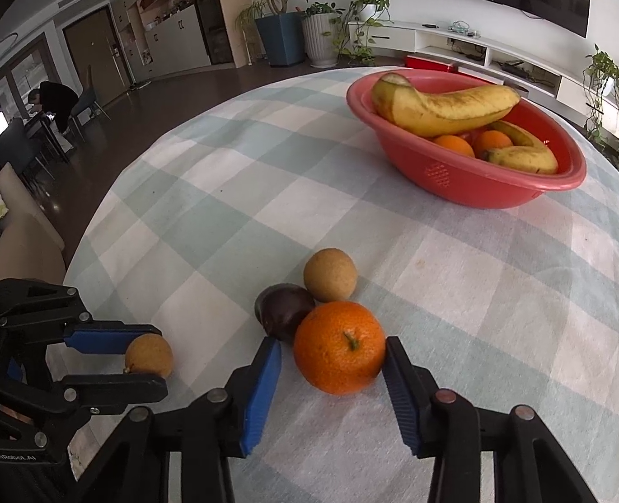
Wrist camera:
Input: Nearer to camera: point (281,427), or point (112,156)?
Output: point (281,427)
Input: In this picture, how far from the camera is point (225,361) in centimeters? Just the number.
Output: 13.1
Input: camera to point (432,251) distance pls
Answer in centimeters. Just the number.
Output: 15.3
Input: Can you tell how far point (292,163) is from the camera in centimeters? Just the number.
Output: 22.8
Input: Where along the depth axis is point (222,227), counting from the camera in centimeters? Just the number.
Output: 19.2
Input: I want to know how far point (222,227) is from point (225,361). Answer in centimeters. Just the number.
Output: 9.7
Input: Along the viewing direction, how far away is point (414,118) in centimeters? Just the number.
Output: 14.9
